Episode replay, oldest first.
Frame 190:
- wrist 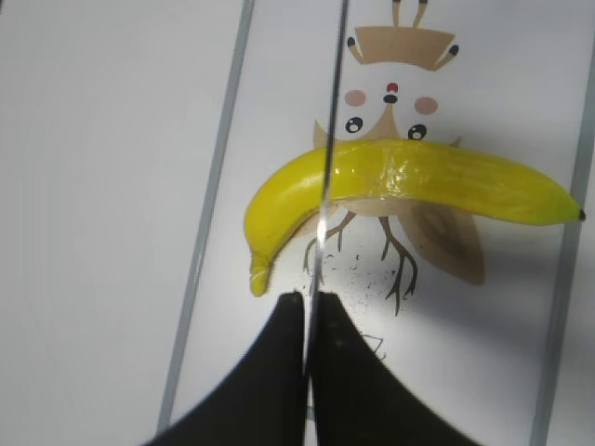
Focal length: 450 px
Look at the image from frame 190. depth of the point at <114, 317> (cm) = 32.5
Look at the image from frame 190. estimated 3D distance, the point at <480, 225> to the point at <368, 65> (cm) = 11.7
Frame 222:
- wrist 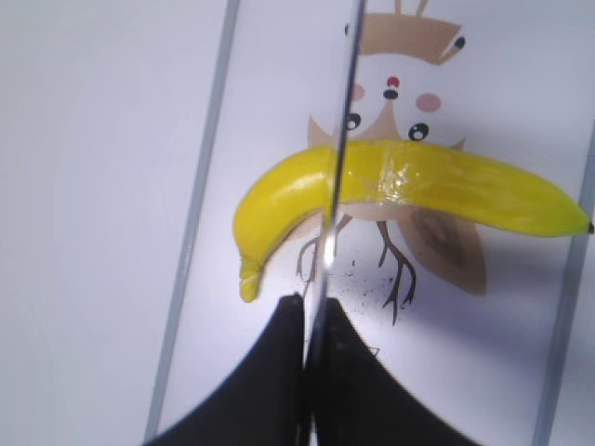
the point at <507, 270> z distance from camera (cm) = 24.4
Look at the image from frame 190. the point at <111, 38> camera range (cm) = 33.6
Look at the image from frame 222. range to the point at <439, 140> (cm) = 25.3
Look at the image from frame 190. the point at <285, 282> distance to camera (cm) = 28.7
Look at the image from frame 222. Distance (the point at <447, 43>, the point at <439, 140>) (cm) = 5.3
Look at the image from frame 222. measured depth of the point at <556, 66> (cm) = 24.2
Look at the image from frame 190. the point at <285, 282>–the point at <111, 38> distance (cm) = 22.0
